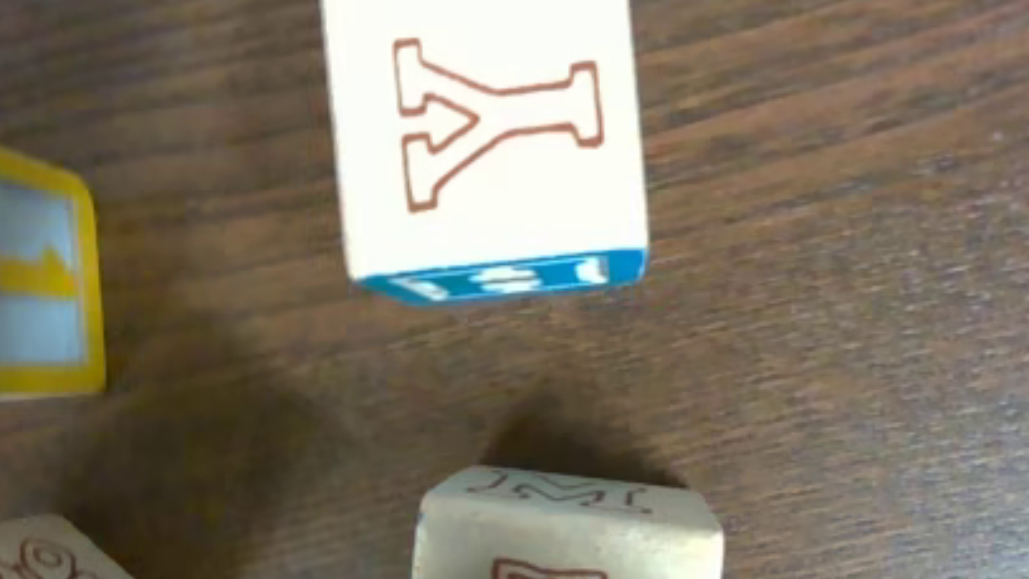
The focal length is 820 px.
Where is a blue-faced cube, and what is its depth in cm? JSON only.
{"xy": [479, 36], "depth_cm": 8.2}
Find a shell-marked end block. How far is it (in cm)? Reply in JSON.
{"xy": [567, 565], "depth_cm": 8.2}
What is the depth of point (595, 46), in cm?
8.1
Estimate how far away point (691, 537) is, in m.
0.081
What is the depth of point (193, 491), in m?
0.118
